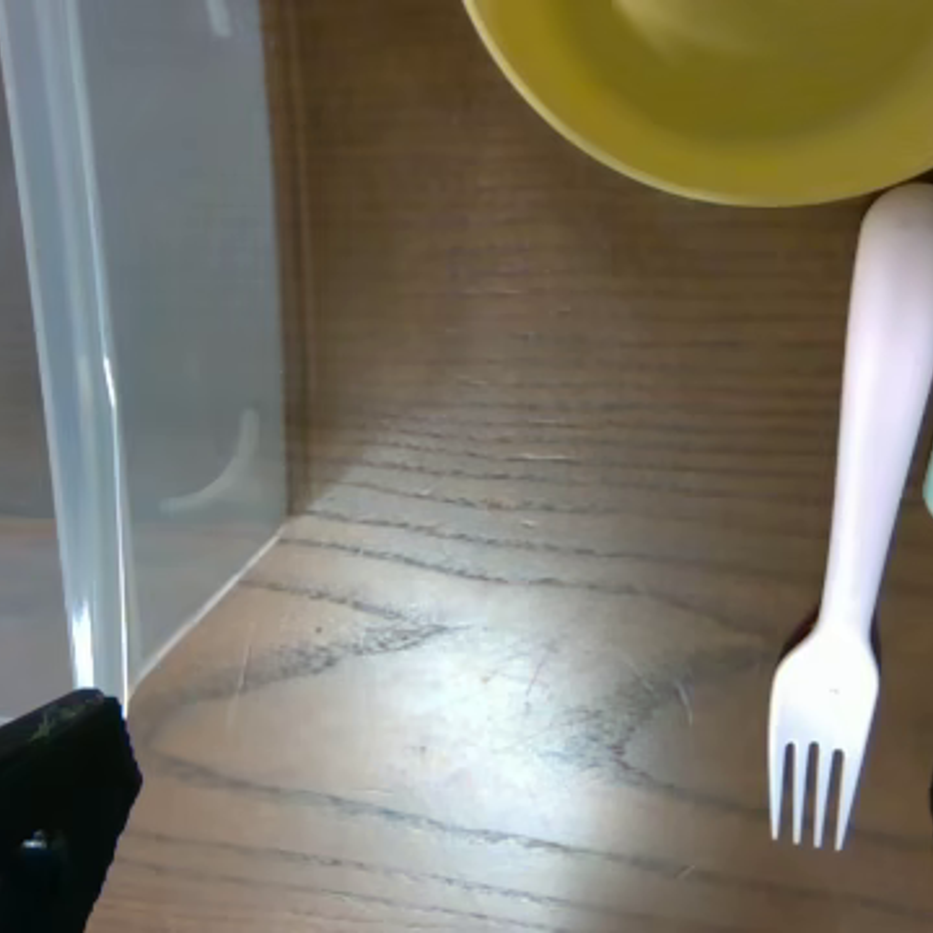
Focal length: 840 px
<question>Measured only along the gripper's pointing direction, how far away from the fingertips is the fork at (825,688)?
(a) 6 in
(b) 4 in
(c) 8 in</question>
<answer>(b)</answer>
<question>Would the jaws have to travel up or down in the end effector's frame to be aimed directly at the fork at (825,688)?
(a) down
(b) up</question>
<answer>(a)</answer>
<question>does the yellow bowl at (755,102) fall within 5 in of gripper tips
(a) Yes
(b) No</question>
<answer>(b)</answer>
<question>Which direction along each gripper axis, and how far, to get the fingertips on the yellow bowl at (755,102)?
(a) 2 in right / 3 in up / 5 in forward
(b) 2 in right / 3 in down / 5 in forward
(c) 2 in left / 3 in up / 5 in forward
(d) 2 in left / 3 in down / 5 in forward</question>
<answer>(a)</answer>
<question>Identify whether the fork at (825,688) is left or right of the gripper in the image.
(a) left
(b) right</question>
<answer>(b)</answer>
